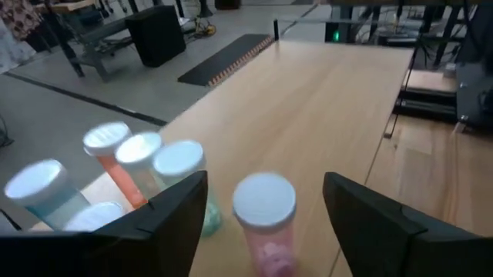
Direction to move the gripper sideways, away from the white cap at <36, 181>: right.
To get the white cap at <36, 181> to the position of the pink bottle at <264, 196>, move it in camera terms 0.116 metres right, 0.001 metres down and 0.028 metres back.
